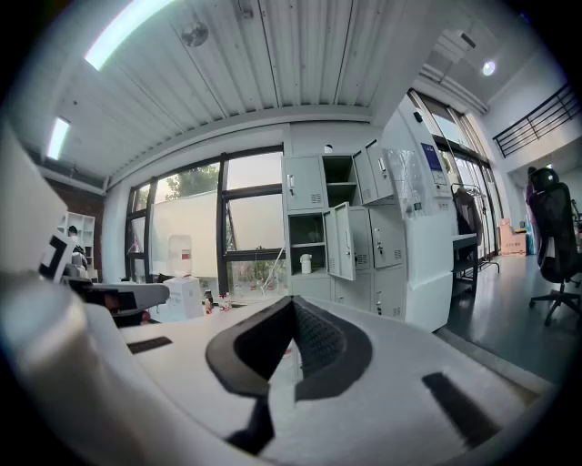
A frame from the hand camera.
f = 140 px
Question: Give the depth of the spot at (345, 173) relative to the camera.
Answer: It's roughly 3.9ft from the lens.

Question: Compare the spot at (205, 279) with the spot at (371, 164): which one is closer to the camera?
Answer: Should be the spot at (371, 164).

Question: Estimate the camera's range to the spot at (356, 237).
Answer: The depth is 3.0ft.

Question: In this image, is the spot at (275, 161) over 13ft away from the camera?
Answer: No

Question: Report the point-to-point distance between the spot at (232, 293) and the spot at (345, 173).
Answer: Roughly 6.5ft in a straight line.

Question: camera to the spot at (232, 293) distance pls
Answer: 5.6ft, roughly.

Question: What distance separates the spot at (206, 212) from the camera?
Answer: Depth: 6.0ft.

